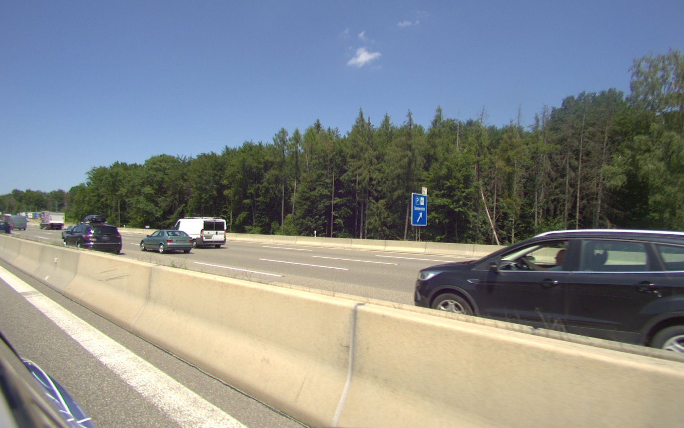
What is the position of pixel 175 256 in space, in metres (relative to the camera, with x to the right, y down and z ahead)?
(-8.89, 2.35, 19.55)

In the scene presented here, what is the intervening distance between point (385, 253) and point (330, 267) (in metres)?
12.0

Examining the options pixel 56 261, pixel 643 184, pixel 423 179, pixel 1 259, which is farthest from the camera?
pixel 423 179

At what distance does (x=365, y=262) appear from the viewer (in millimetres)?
18545

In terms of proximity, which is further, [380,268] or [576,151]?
[576,151]

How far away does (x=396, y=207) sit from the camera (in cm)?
6224

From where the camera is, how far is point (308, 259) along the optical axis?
65.8ft

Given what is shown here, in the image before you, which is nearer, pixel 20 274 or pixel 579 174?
pixel 20 274

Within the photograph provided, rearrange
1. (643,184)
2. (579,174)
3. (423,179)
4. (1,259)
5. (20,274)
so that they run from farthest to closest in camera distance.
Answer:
(423,179) > (579,174) > (643,184) > (1,259) > (20,274)

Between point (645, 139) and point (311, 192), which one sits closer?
point (645, 139)

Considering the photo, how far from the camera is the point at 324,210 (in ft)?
225

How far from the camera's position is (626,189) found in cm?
4179

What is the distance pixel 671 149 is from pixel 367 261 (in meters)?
34.5

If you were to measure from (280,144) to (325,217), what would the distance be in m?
18.4

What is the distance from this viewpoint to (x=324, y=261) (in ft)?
60.7

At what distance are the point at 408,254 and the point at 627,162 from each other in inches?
1026

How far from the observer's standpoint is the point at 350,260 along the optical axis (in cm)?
1951

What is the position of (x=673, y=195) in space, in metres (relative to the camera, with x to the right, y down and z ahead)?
(29.37, -1.47, 31.01)

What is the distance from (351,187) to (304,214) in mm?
10985

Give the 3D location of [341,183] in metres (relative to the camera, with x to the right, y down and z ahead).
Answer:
(0.94, -5.83, 71.75)

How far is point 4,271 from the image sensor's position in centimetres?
1017

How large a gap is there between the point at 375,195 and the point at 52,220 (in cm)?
6407

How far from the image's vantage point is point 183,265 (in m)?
14.9
